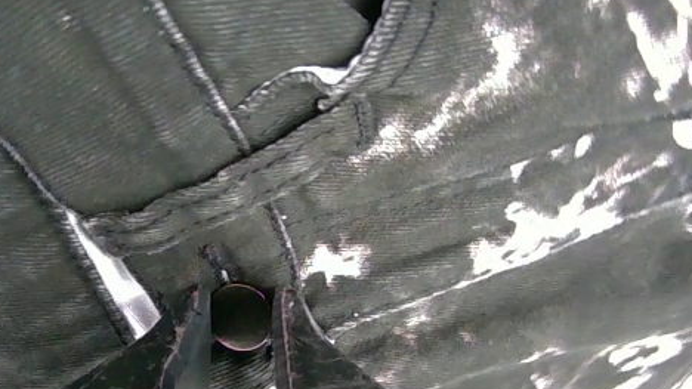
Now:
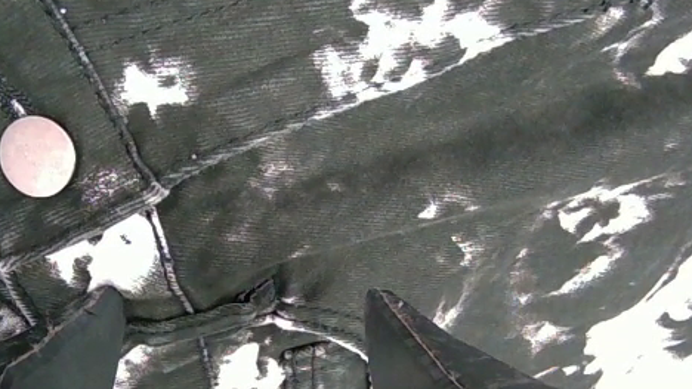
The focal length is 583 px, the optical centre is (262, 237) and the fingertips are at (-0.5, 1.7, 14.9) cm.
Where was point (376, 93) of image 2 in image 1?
[507, 267]
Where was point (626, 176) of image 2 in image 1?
[673, 328]
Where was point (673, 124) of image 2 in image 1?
out of view
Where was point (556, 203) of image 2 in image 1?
[614, 346]
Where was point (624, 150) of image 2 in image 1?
[681, 312]
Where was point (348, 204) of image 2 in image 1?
[476, 354]
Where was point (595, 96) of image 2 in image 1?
[669, 247]
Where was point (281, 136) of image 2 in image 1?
[427, 300]
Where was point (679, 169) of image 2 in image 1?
out of view
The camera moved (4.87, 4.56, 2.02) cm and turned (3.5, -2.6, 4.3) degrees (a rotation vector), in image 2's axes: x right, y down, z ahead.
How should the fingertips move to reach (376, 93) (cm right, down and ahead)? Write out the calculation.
Same point in image 1: (507, 267)
Lens distortion: small
Without the rotation = (507, 267) rotated by (-3.5, 2.6, -4.3) degrees = (543, 284)
Disparity in y = 284 - 93 = 191 px
Pixels from centre = 284 - 237 = 47 px
Depth = (focal length * move down - pixels from centre * move ahead) / disparity = (583 * 4.56 - 47 * 2.02) / 191 = (2658.48 - 94.94) / 191 = 2563.54 / 191 = 13.4 cm
Right of the camera = (x - centre x) * depth / focal length = (376 - 262) * 13.4 / 583 = 2.6 cm
Down from the camera = (y - centre y) * depth / focal length = (93 - 237) * 13.4 / 583 = -3.3 cm
From the fingertips = (right, down, depth) - fingertips = (2.6, -3.3, 13.4) - (-0.5, 1.7, 14.9) = (3.1, -5.0, -1.5) cm
Between the fingers? no
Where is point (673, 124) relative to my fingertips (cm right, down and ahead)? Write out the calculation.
Same point in image 1: out of view, so can't triangulate
Estimated depth ≈ 17.1 cm
Right of the camera ≈ 12.2 cm
Down from the camera ≈ -3.4 cm
From the fingertips = (right, down, depth) - fingertips = (12.2, -3.4, 17.1) - (-0.5, 1.7, 14.9) = (12.7, -5.1, 2.2) cm
Between the fingers? no
